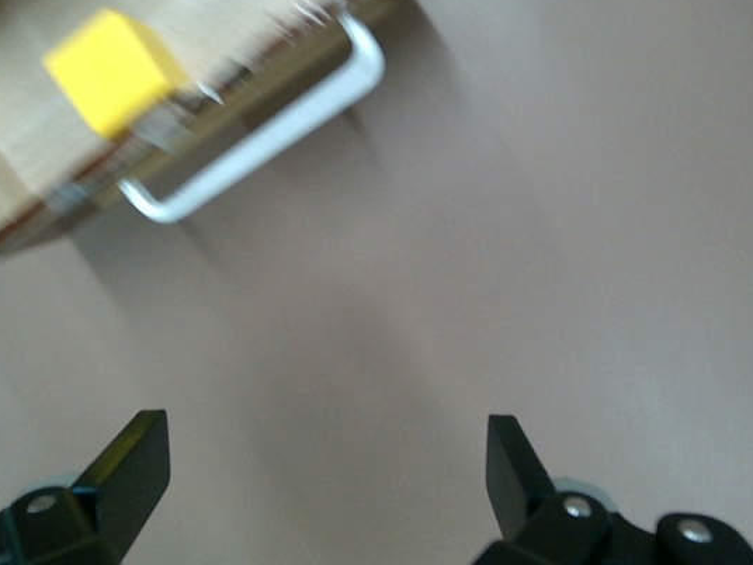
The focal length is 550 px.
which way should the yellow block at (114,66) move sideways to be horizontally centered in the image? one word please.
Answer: Right
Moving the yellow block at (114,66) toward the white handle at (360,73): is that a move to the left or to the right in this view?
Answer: Right
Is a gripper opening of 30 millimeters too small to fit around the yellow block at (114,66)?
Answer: Yep
